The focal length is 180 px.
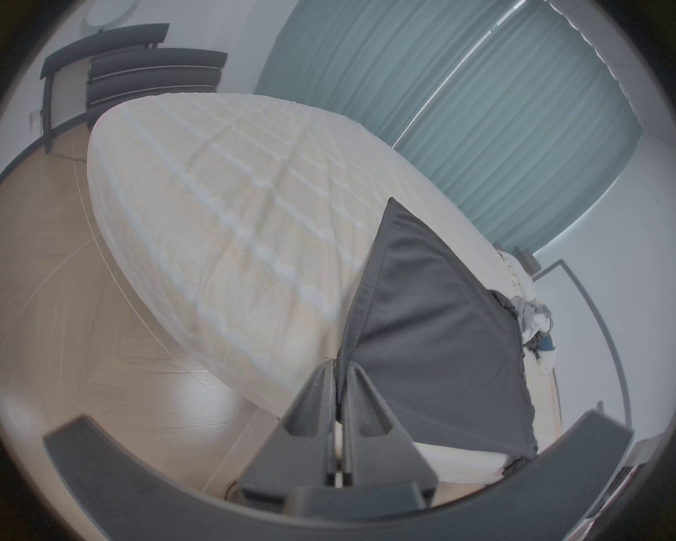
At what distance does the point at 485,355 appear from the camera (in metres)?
0.257

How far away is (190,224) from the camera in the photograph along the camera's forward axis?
0.139 metres

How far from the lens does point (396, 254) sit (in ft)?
0.860

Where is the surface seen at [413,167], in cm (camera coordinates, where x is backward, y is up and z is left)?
(-110.3, 70.7, -51.7)

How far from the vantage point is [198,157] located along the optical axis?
0.582 ft

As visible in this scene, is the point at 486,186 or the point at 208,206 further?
the point at 486,186

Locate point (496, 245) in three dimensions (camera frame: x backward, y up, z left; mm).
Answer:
(-1496, 258, -1609)

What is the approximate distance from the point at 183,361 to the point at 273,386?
42.0 centimetres

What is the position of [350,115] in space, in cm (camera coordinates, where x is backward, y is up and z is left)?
(-133.0, 137.5, -11.3)

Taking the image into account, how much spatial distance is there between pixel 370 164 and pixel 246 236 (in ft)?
1.627

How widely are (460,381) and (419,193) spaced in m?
0.658

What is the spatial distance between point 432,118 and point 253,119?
1510mm

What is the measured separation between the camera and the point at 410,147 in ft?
4.319

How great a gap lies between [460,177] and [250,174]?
173.0 cm

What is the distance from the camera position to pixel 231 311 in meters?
0.131

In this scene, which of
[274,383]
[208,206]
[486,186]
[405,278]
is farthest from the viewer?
[486,186]

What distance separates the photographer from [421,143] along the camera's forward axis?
125.8 cm

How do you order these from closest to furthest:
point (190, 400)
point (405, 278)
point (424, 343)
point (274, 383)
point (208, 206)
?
point (274, 383) → point (208, 206) → point (424, 343) → point (405, 278) → point (190, 400)

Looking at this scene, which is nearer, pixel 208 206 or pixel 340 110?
pixel 208 206

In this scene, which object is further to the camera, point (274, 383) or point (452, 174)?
point (452, 174)

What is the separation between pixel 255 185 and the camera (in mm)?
206

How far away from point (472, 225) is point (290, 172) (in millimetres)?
1326

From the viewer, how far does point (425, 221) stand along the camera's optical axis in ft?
1.535
